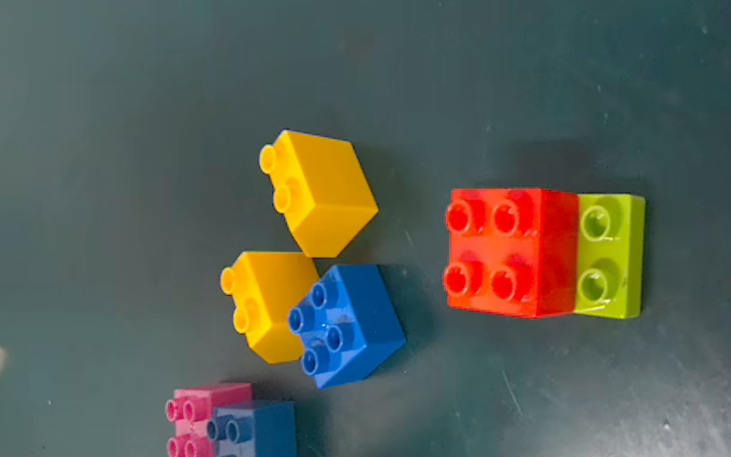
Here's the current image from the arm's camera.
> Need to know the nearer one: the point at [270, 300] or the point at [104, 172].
The point at [270, 300]
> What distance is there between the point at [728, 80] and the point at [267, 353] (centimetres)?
19.4 centimetres
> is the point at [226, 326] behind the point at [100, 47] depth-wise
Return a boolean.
False
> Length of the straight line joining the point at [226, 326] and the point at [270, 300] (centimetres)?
6.8 centimetres
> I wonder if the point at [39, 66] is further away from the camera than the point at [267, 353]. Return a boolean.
True
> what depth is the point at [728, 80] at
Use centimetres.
14.3 centimetres
